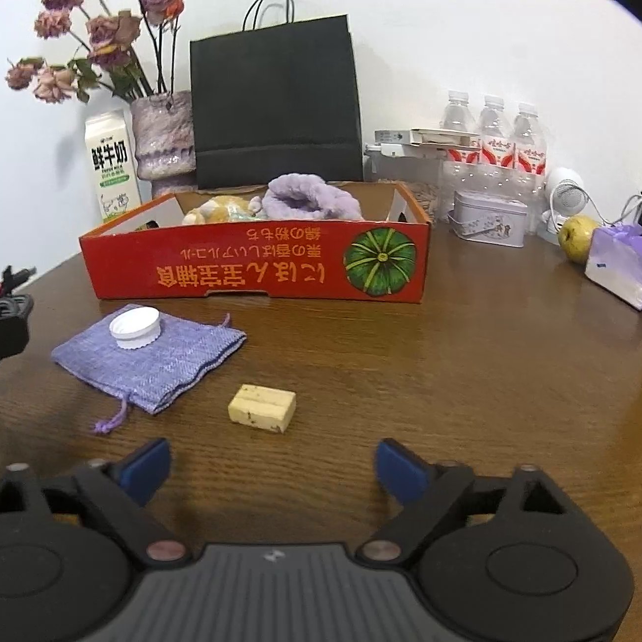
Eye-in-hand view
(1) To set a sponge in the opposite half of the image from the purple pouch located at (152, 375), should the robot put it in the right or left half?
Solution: right
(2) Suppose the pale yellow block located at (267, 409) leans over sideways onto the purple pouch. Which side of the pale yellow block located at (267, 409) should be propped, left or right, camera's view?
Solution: left
